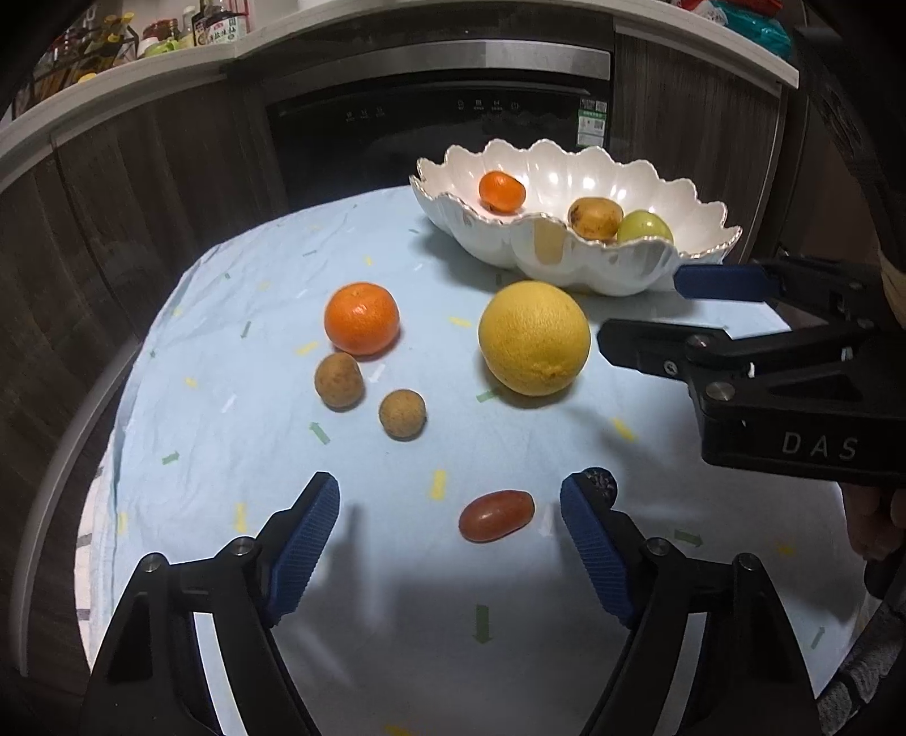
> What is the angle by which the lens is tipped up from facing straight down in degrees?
43 degrees.
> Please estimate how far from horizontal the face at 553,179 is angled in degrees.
43 degrees.
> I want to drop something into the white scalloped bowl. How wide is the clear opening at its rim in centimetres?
27 centimetres.
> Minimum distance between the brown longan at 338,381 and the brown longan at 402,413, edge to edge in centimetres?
2 centimetres.
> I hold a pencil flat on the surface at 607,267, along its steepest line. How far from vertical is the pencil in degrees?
24 degrees.
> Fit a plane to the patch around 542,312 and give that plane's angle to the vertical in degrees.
74 degrees.
